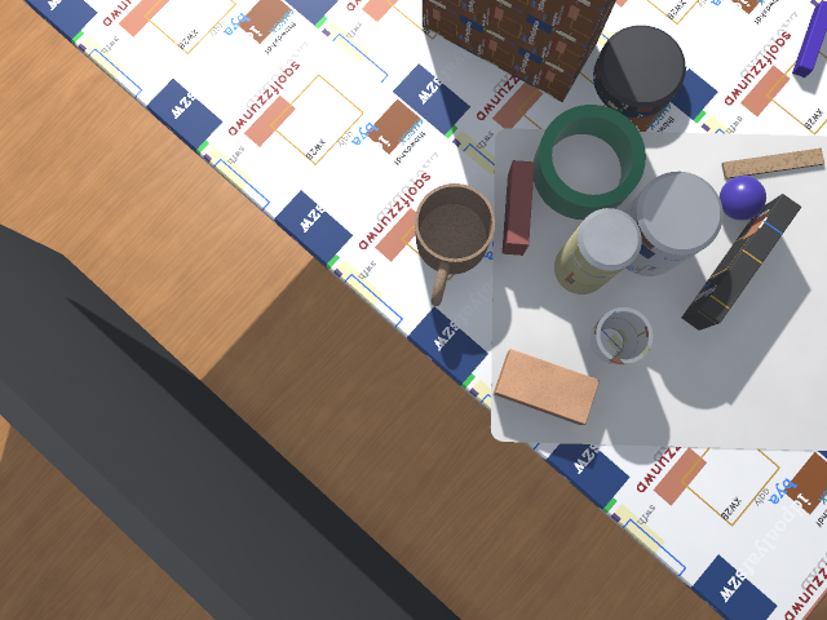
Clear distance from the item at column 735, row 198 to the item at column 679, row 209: 3.6 centimeters
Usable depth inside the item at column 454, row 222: 5.9 centimeters
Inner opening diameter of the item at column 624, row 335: 4.3 centimeters
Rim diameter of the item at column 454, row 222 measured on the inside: 6.7 centimeters
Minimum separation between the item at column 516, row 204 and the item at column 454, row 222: 1.3 centimeters
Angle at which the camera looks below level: 82 degrees
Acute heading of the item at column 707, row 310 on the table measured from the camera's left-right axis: 53 degrees
